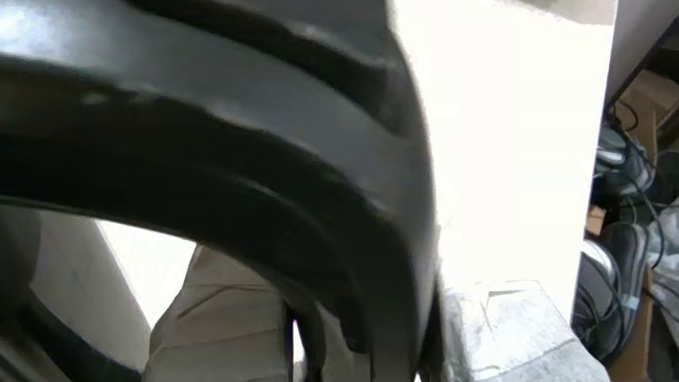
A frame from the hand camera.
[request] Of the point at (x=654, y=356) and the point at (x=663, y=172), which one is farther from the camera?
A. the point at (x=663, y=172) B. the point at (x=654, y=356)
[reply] A
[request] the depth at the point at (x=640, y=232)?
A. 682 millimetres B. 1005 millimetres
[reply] B
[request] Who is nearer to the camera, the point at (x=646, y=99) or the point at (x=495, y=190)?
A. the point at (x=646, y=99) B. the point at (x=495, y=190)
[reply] B
